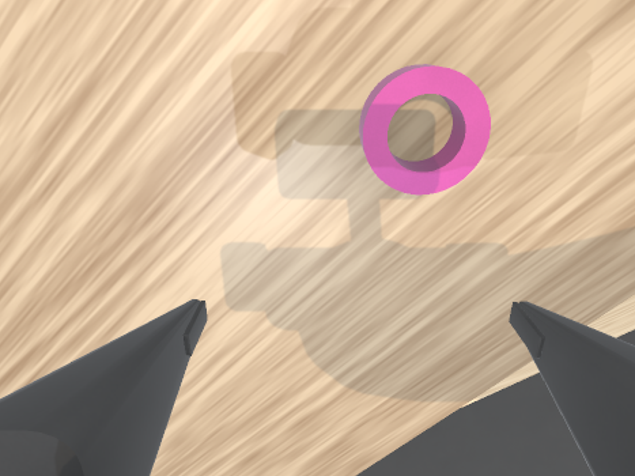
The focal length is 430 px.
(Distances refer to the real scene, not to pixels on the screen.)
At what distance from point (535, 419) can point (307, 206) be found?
22.17 inches

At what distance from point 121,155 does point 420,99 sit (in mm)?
139

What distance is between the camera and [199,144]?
0.649ft

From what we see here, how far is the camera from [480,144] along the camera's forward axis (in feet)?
0.583

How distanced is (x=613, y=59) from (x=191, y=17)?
178 mm

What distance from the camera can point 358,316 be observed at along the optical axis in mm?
236

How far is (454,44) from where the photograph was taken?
18.0 centimetres

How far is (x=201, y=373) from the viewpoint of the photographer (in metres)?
0.253

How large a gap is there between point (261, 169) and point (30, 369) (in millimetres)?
188

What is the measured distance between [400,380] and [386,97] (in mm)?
165

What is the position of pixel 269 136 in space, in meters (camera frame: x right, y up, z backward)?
(-0.022, 0.046, -0.196)

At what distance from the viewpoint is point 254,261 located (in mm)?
223

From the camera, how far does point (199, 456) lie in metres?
0.282

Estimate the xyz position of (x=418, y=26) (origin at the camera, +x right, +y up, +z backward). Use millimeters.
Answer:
(41, 87, -177)

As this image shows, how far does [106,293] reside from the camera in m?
0.231

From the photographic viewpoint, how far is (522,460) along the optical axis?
0.563 metres

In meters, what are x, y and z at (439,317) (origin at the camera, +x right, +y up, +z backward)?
(0.067, -0.044, -0.236)

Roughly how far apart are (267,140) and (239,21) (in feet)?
0.164
